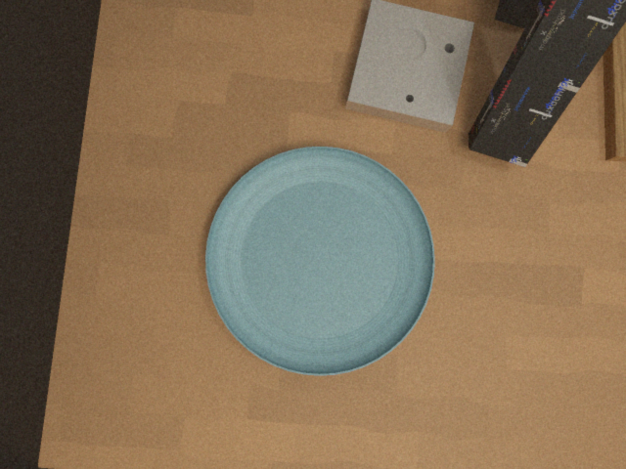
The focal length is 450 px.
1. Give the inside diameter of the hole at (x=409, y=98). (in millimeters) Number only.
7
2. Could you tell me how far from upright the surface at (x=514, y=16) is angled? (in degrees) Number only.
0
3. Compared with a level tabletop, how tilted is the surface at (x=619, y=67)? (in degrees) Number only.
1
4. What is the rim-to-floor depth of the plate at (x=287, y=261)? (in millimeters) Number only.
16
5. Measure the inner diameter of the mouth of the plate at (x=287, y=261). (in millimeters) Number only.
192
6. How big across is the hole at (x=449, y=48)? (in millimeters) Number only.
9
